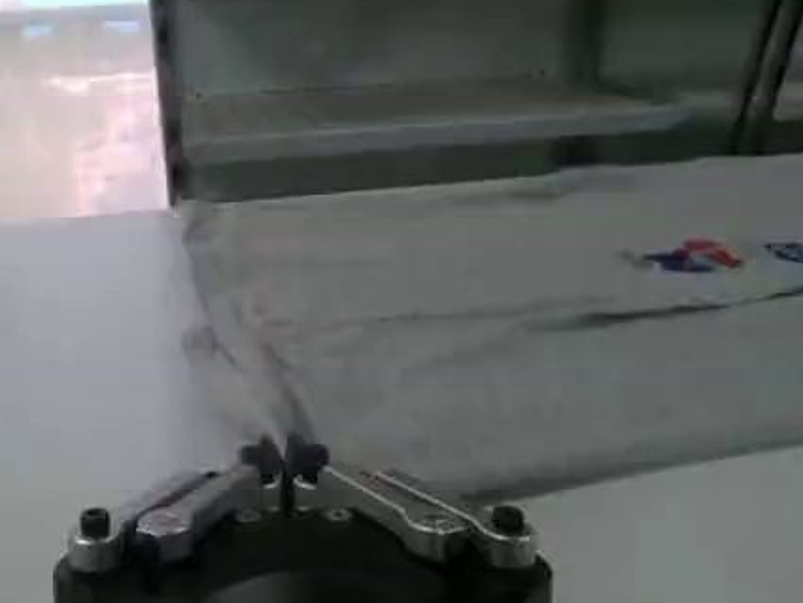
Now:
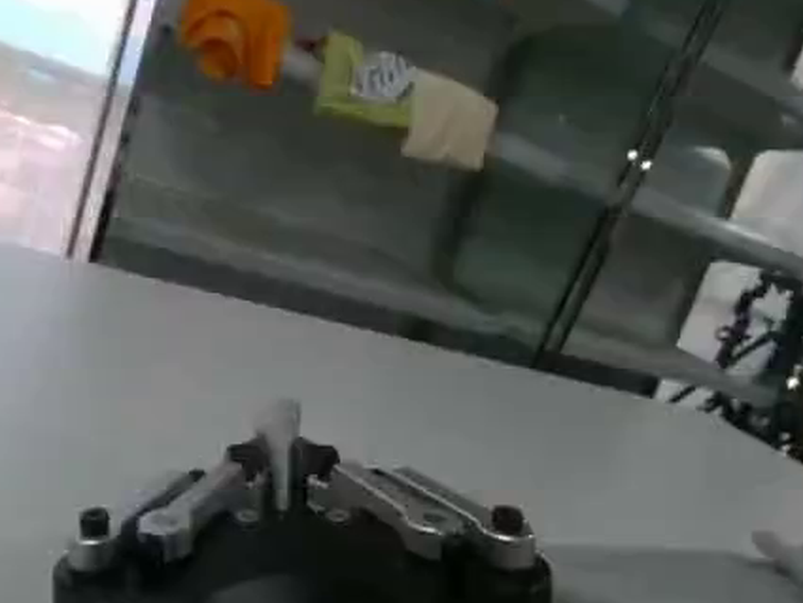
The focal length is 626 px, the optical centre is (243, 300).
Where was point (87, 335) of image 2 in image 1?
[123, 301]
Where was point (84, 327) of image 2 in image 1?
[119, 293]
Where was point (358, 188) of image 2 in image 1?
[455, 13]
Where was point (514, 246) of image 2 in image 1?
[674, 9]
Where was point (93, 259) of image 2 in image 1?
[177, 200]
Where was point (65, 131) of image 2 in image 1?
[130, 73]
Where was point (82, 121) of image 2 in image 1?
[143, 57]
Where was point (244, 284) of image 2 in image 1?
[358, 166]
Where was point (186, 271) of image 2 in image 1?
[293, 173]
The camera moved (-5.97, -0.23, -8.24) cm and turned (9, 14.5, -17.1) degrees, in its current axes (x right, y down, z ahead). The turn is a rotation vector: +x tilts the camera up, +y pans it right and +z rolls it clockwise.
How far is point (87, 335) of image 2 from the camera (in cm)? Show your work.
Same point in image 1: (123, 301)
Lens distortion: small
Without the rotation = (123, 301) rotated by (-9, -14.5, 17.1) degrees = (-63, 339)
Shift in x = -63 - 87 = -150 px
Pixels from centre = -63 - 243 = -306 px
Depth = (focal length * move right - pixels from centre * move ahead) / shift = (626 * (-5.97) - (-306) * (-8.24)) / (-150) = (-3737.22 - 2521.44) / (-150) = -6258.66 / (-150) = 41.7 cm
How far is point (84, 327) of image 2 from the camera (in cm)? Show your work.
Same point in image 1: (119, 293)
Lens distortion: small
Without the rotation = (119, 293) rotated by (-9, -14.5, 17.1) degrees = (-64, 330)
Shift in x = -64 - 84 = -148 px
Pixels from centre = -64 - 243 = -307 px
Depth = (focal length * move right - pixels from centre * move ahead) / shift = (626 * (-5.97) - (-307) * (-8.24)) / (-148) = (-3737.22 - 2529.68) / (-148) = -6266.9 / (-148) = 42.3 cm
